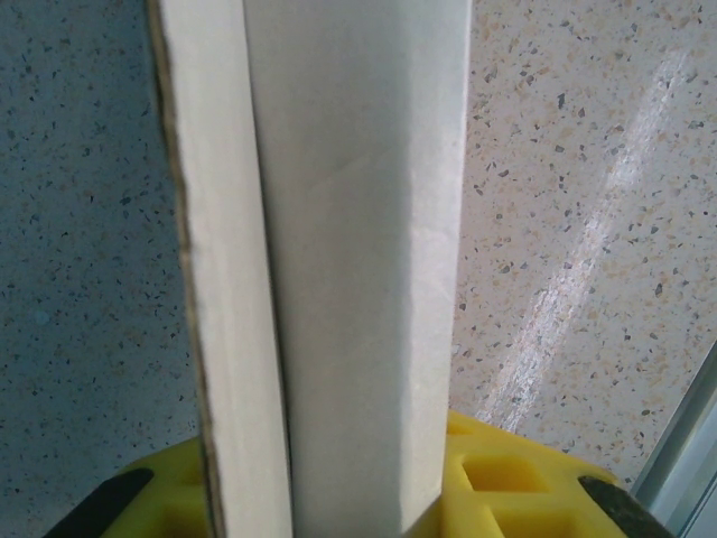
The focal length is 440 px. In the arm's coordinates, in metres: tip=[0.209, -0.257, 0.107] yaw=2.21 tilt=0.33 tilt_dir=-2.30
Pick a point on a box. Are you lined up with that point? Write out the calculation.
Box: pixel (348, 258)
Spot straight below the gripper: (381, 314)
Error right in the image ≈ 0.001 m
Error up in the image ≈ 0.042 m
Image right, in the arm's axes = (cos(yaw), sin(yaw)) = (cos(2.21), sin(2.21)) = (-0.597, 0.803)
Image up, in the arm's axes = (-sin(yaw), cos(yaw)) = (-0.803, -0.597)
Move = error right × image right + error up × image up = 0.001 × (-0.597, 0.803) + 0.042 × (-0.803, -0.597) = (-0.034, -0.024) m
Goal = tip + move = (0.209, -0.257) + (-0.034, -0.024) = (0.175, -0.281) m
Length of the move = √((-0.034)² + (-0.024)²) = 0.042 m
Lined up (within 0.02 m)? 0.042 ≥ 0.02, so no
